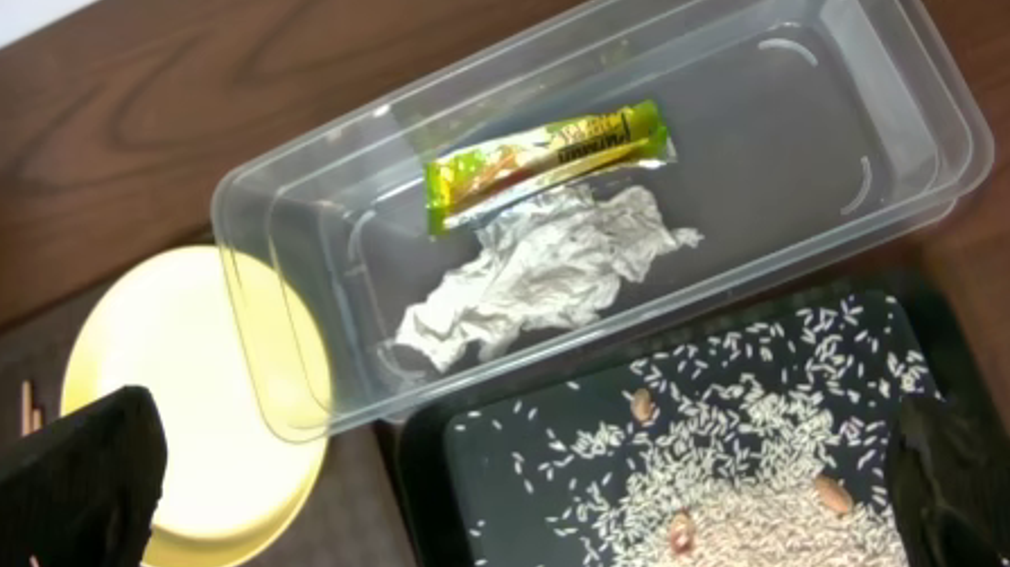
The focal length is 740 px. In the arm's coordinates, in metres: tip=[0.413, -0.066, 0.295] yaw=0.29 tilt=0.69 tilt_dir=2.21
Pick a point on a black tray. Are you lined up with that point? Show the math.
Black tray: at (443, 434)
Where the gripper would land if it went straight down: (677, 373)
Gap right in the image ≈ -0.127 m
Gap up in the image ≈ -0.035 m
Image right, in the arm's axes = (cos(yaw), sin(yaw)) = (cos(0.29), sin(0.29)) = (0.958, 0.286)
Image up, in the arm's axes = (-sin(yaw), cos(yaw)) = (-0.286, 0.958)
Move = gap right × image right + gap up × image up = -0.127 × (0.958, 0.286) + (-0.035) × (-0.286, 0.958) = (-0.112, -0.070) m
Goal = tip + move = (0.413, -0.066) + (-0.112, -0.070) = (0.301, -0.136) m
Length of the move = √((-0.112)² + (-0.070)²) = 0.132 m
Lined up (within 0.02 m)? 0.132 ≥ 0.02, so no
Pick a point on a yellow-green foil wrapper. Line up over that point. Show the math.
Yellow-green foil wrapper: at (484, 177)
Where the gripper would land if it went straight down: (677, 373)
Gap right in the image ≈ -0.097 m
Gap up in the image ≈ 0.103 m
Image right, in the arm's axes = (cos(yaw), sin(yaw)) = (cos(0.29), sin(0.29)) = (0.958, 0.286)
Image up, in the arm's axes = (-sin(yaw), cos(yaw)) = (-0.286, 0.958)
Move = gap right × image right + gap up × image up = -0.097 × (0.958, 0.286) + 0.103 × (-0.286, 0.958) = (-0.122, 0.071) m
Goal = tip + move = (0.413, -0.066) + (-0.122, 0.071) = (0.291, 0.005) m
Length of the move = √((-0.122)² + 0.071²) = 0.141 m
Lined up already (within 0.02 m)? 0.141 ≥ 0.02, so no
